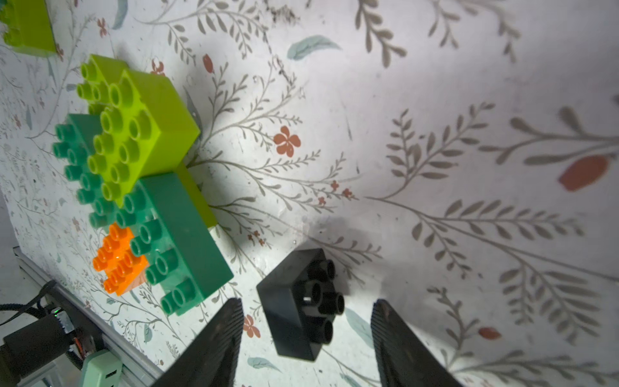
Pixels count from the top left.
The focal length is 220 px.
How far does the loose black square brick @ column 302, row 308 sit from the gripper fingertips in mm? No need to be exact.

15 millimeters

